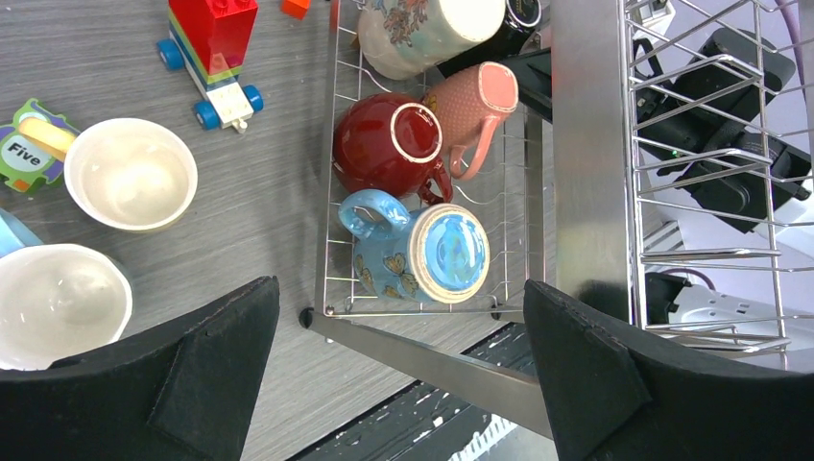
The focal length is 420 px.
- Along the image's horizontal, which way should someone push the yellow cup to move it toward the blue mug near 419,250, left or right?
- Right
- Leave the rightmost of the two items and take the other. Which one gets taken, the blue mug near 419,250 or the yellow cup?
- The yellow cup
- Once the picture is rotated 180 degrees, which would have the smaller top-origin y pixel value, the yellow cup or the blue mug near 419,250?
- The blue mug
